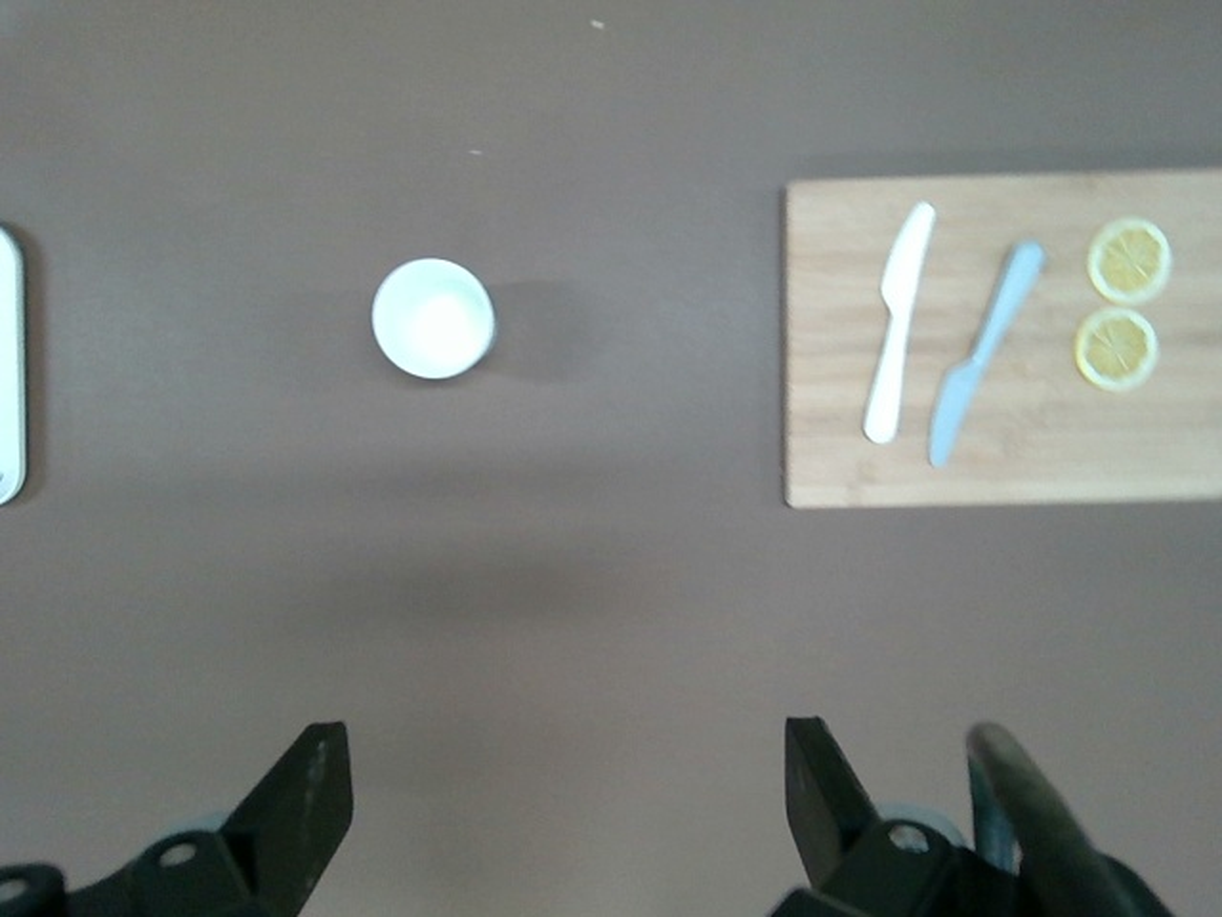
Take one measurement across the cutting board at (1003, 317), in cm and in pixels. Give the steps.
True size ≈ 23.9 cm
Endpoints: (1001, 176), (1006, 502)
Size in pixels = √((1006 - 1001)² + (502 - 176)²) = 326 px
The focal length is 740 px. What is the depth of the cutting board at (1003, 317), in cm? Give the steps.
Depth = focal length × true size / size in pixels = 740 × 23.9 / 326 = 54.3 cm
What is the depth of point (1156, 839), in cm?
59.2
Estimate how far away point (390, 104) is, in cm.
54.2
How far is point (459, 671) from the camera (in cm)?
58.5
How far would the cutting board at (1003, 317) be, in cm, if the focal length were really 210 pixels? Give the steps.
Depth = focal length × true size / size in pixels = 210 × 23.9 / 326 = 15.4 cm
